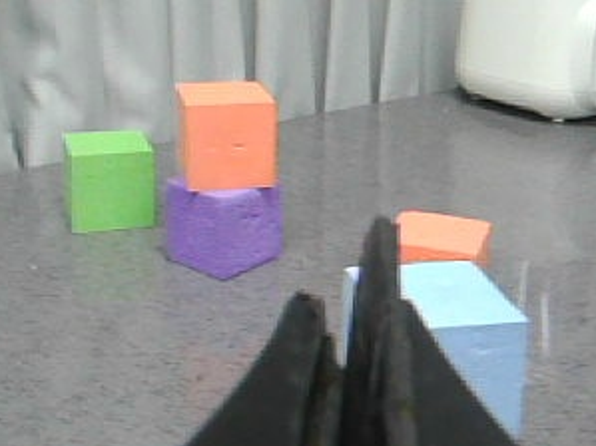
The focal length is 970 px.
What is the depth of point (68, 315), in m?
0.611
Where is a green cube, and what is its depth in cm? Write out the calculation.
Location: (108, 164)
Edge pixels: (108, 132), (112, 230)
Size in pixels = √((112 − 108)² + (230 − 132)²) = 98 px
True size ≈ 7.5 cm
Depth = focal length × true size / size in pixels = 970 × 7.5 / 98 = 74.2 cm
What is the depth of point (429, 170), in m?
0.930
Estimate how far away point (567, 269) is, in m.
0.721
